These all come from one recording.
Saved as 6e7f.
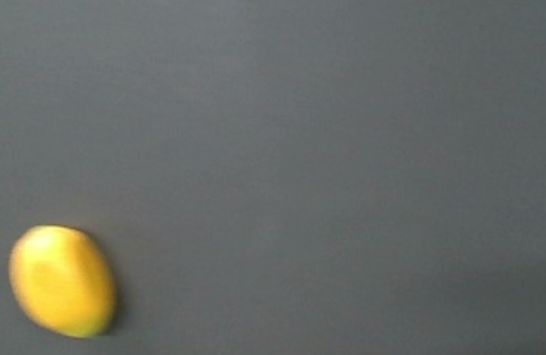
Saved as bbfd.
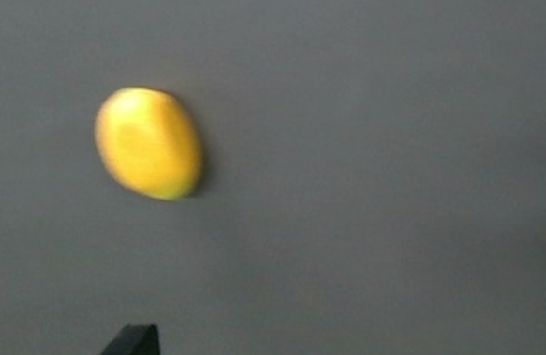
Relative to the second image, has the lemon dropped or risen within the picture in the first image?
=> dropped
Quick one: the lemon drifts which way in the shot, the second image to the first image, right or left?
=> left
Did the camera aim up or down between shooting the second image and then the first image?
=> up
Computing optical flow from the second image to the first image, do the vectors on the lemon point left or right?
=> left
